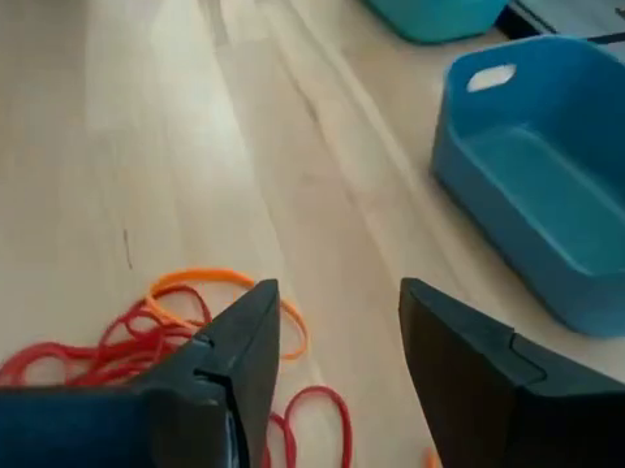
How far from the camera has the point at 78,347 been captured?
0.176 meters

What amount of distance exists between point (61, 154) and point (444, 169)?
222mm

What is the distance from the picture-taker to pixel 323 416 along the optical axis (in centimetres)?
16.9

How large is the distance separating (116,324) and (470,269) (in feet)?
0.561

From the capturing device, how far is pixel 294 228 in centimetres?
22.4

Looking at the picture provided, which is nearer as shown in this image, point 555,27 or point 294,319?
point 294,319

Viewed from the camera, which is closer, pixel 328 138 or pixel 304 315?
pixel 304 315

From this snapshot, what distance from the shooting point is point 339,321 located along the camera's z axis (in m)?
0.194

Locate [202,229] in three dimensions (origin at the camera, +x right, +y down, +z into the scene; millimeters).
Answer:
(-58, -2, 219)

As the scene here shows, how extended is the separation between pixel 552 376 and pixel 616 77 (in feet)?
0.792

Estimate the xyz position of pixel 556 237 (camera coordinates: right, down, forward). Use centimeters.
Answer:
(13.1, 0.2, 23.2)

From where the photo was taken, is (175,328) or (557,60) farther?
(557,60)

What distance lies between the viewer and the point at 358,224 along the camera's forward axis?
229 millimetres

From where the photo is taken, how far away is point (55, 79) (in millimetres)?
284

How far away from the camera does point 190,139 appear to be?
25.8 cm

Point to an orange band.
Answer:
(224, 293)

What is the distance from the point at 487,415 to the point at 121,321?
16.3cm

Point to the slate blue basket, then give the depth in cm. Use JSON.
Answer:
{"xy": [569, 195], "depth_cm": 25.0}

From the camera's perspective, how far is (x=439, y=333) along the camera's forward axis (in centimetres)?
8.2
